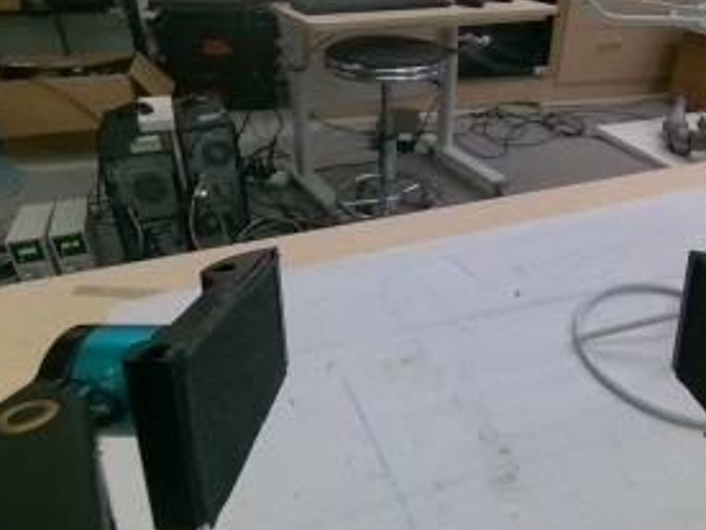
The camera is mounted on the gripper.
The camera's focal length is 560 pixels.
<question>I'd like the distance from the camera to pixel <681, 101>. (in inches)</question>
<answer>Approximately 92.2 in</answer>
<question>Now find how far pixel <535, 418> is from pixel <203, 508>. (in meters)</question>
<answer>Approximately 0.267 m</answer>
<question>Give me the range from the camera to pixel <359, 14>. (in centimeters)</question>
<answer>Approximately 139.5 cm</answer>
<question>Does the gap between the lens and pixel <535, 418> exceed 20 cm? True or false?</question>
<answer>True</answer>
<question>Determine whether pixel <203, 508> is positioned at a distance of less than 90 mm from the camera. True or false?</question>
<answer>True</answer>
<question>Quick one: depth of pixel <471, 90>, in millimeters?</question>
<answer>Approximately 2711 mm</answer>
